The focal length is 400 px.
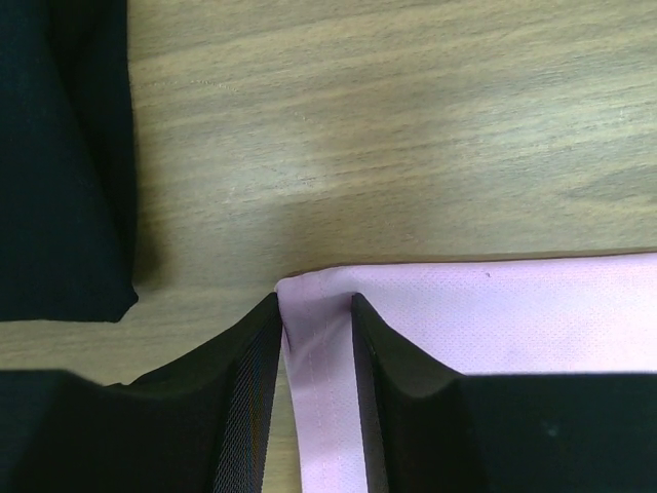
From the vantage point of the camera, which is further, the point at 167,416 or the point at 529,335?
the point at 529,335

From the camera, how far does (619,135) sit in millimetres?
136

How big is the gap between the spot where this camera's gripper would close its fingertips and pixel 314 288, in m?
0.004

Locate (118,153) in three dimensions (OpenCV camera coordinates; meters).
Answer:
(-0.073, -0.034, 0.136)

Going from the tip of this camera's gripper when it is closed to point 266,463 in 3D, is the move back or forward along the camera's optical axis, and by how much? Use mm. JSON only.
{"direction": "forward", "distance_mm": 23}

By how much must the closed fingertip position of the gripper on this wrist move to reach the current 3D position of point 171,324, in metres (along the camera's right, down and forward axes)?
(-0.057, 0.012, 0.009)

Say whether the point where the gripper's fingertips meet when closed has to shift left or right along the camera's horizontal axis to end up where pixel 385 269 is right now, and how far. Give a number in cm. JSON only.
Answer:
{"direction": "right", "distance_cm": 2.6}

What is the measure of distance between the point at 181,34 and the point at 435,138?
9.3 centimetres

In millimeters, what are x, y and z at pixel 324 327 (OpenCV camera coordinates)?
(-3, 29, 156)

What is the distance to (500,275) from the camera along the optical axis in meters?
0.15

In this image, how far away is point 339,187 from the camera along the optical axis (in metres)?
0.14

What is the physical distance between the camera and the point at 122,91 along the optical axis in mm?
136

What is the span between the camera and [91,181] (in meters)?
0.12

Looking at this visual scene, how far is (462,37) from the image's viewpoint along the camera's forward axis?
0.13 meters

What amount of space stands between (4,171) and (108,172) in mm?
28

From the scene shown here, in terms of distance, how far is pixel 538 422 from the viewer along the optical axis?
0.03 meters

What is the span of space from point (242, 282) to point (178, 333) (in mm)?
35

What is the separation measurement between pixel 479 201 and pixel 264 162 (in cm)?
7.8

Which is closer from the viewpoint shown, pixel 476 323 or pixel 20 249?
pixel 20 249

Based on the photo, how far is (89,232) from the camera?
12.5cm

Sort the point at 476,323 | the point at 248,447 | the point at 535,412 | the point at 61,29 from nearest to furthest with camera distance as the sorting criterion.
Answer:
the point at 535,412 < the point at 248,447 < the point at 61,29 < the point at 476,323

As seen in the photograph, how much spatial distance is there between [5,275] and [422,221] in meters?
0.14

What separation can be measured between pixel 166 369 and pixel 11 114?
9.3 cm

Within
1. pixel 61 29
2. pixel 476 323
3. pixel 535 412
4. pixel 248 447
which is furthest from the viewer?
pixel 476 323

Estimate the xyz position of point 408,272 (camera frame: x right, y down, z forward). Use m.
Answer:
(0.029, 0.008, 0.150)

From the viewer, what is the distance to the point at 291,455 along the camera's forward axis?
170 millimetres

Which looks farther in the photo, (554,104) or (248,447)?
(554,104)
